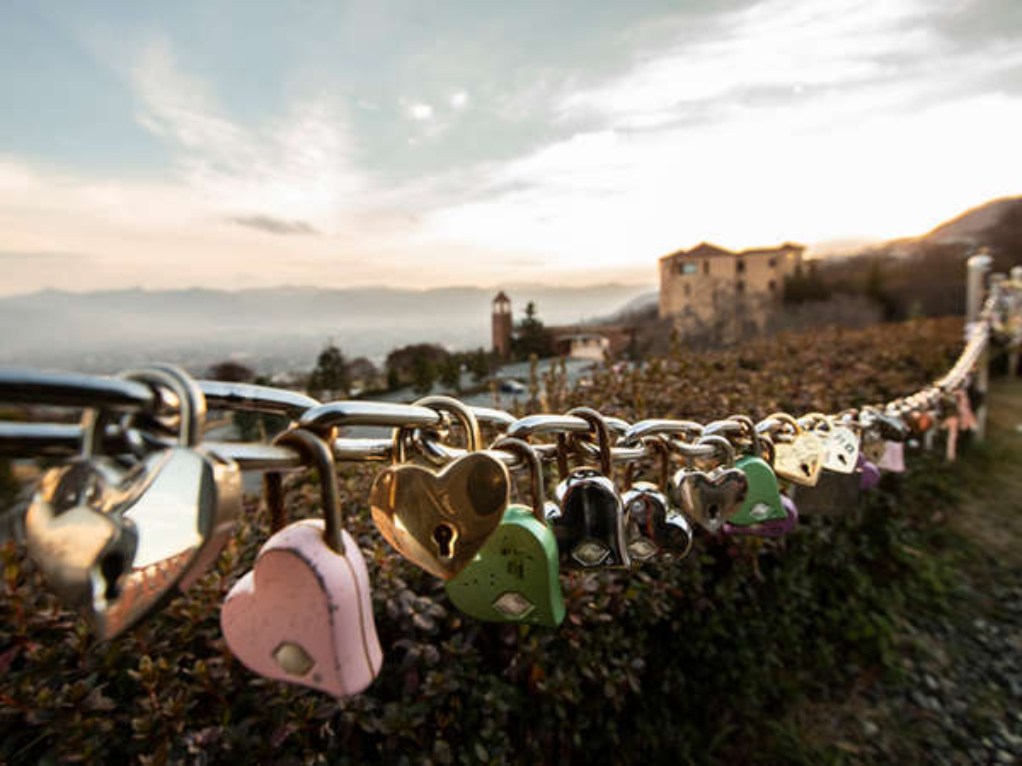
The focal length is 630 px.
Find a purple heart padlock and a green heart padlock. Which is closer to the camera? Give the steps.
Purple heart padlock: at (770, 525), depth ≈ 37.8 cm
Green heart padlock: at (515, 562), depth ≈ 25.1 cm
Compare the depths: 25.1 < 37.8
Answer: green heart padlock
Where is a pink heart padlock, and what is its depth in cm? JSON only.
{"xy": [305, 596], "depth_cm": 18.3}
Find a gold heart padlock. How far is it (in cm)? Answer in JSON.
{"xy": [442, 501], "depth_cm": 22.3}
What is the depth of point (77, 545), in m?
0.150
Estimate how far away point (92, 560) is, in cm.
15.0
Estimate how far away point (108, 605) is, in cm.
15.3
